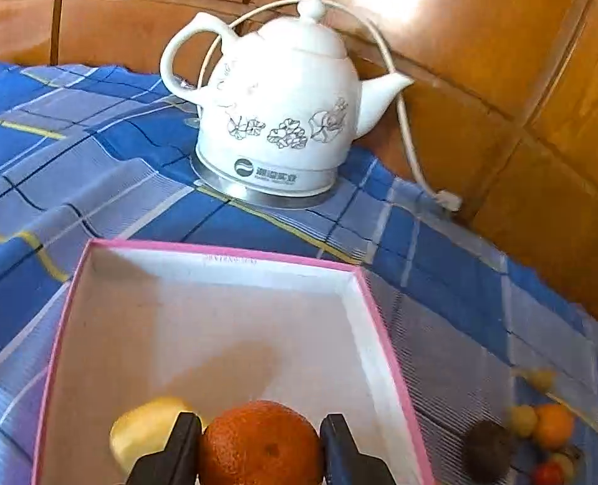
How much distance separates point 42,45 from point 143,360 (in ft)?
2.381

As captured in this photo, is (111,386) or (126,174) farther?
(126,174)

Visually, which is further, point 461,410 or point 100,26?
point 100,26

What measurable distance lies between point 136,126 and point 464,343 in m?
0.398

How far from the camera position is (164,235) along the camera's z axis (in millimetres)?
284

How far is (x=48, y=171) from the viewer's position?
0.291 metres

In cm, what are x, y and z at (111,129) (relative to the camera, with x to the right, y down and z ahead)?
(-19.4, -13.0, 36.6)

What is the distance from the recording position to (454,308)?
13.27 inches

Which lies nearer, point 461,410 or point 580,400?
point 461,410

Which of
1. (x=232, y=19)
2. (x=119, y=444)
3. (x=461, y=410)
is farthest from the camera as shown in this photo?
(x=232, y=19)

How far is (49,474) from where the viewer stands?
117 mm

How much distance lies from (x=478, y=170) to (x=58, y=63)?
2.424 feet

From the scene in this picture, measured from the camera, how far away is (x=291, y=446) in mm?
92

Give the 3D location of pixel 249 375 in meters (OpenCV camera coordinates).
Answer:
(-0.028, 0.076, 0.210)

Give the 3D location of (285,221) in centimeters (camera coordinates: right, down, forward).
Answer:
(-1.2, -1.9, 34.6)

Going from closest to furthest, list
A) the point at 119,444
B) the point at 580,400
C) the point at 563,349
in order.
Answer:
the point at 119,444
the point at 580,400
the point at 563,349

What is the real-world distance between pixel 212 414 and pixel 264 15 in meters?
0.487

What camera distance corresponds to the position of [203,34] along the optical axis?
50.1 centimetres

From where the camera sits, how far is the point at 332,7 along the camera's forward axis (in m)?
0.428

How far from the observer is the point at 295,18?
0.315m

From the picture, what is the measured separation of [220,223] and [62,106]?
1.094ft

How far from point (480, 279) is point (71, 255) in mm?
401

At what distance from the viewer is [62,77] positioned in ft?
1.687
